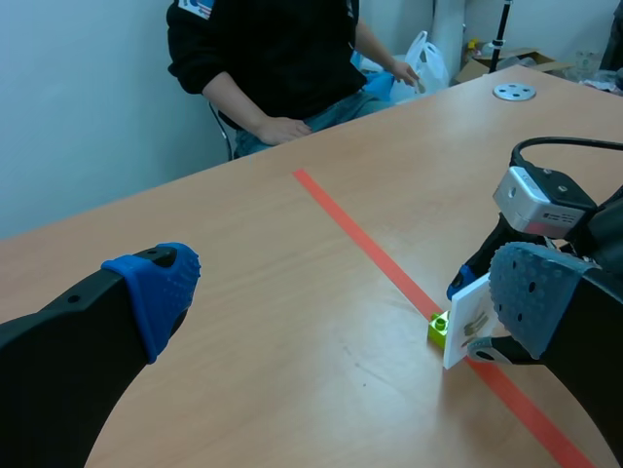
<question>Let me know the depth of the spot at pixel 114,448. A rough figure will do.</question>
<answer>approx. 324 mm</answer>
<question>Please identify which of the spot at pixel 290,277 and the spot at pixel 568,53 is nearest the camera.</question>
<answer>the spot at pixel 290,277</answer>
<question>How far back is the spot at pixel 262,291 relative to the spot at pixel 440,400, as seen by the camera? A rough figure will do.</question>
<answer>approx. 109 mm</answer>
